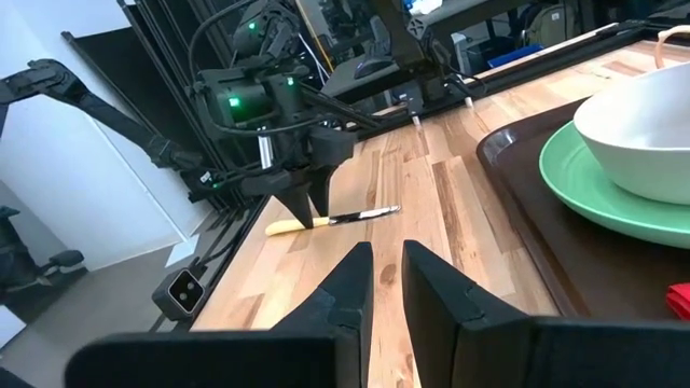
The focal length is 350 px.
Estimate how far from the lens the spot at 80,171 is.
about 3009 mm
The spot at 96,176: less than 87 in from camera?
no
